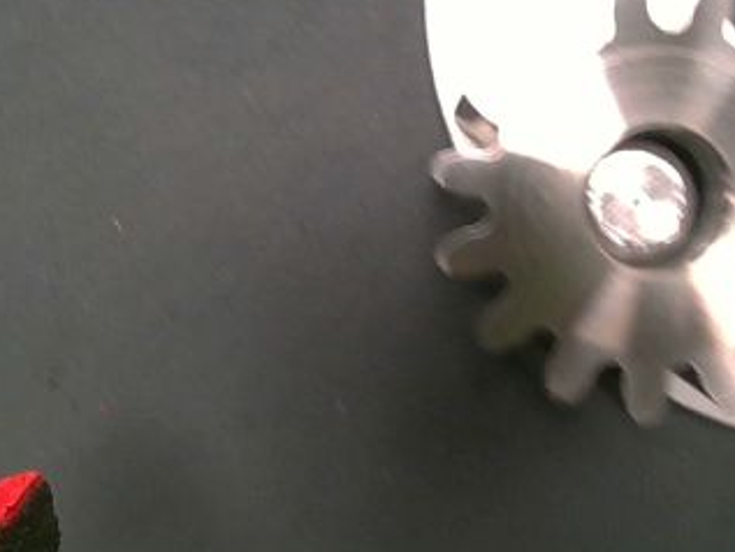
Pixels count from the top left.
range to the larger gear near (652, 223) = 4 in.
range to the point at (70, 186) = 5 in.
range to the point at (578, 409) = 5 in.
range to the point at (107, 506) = 6 in.
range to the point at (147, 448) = 6 in.
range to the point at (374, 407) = 6 in.
